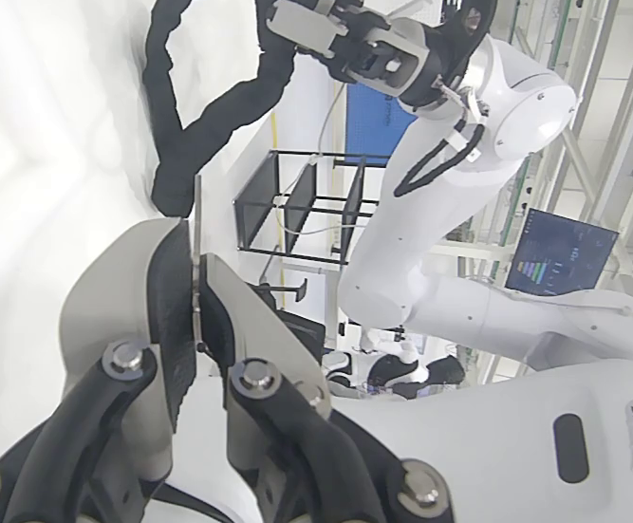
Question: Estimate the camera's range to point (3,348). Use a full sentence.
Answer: From the lens, point (3,348) is about 259 millimetres away.

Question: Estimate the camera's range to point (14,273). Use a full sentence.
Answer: From the lens, point (14,273) is about 261 millimetres away.

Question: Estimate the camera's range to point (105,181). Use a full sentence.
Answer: From the lens, point (105,181) is about 345 millimetres away.

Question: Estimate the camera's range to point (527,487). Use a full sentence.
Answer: From the lens, point (527,487) is about 428 millimetres away.

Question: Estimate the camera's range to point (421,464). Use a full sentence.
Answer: From the lens, point (421,464) is about 84 millimetres away.

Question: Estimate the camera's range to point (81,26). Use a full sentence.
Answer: From the lens, point (81,26) is about 290 millimetres away.

